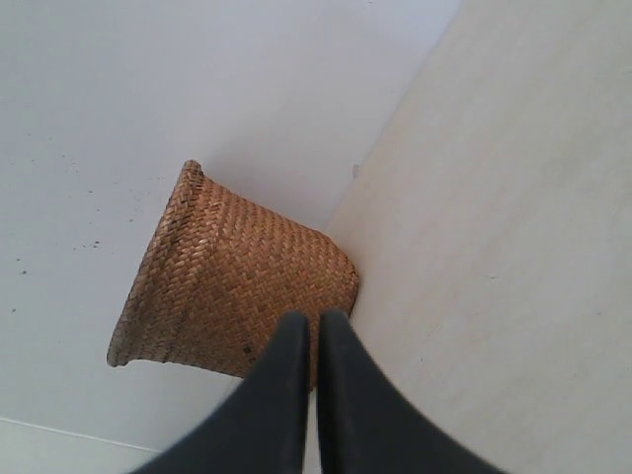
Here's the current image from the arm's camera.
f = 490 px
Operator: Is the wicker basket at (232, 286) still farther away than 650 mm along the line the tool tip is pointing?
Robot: No
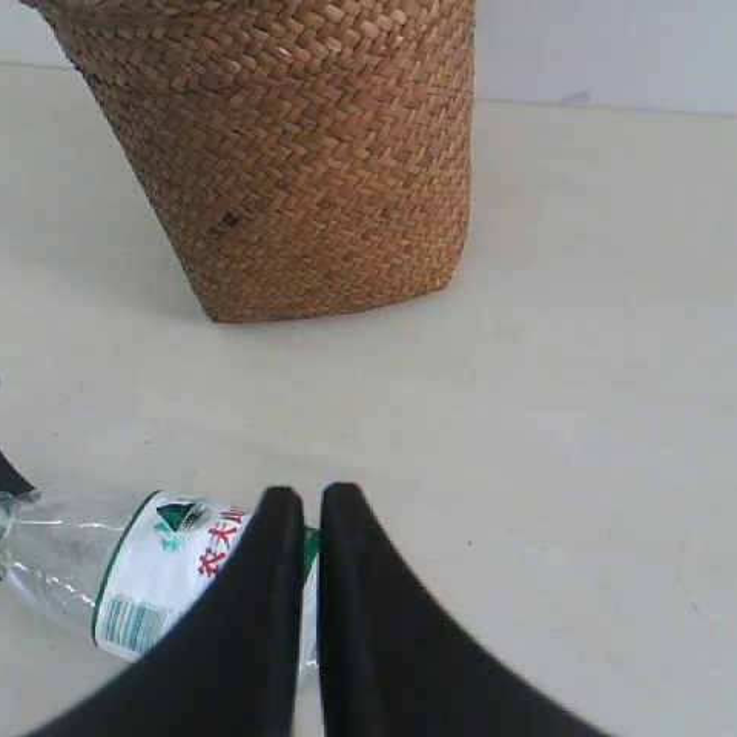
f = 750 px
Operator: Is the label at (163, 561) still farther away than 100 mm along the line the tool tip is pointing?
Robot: Yes
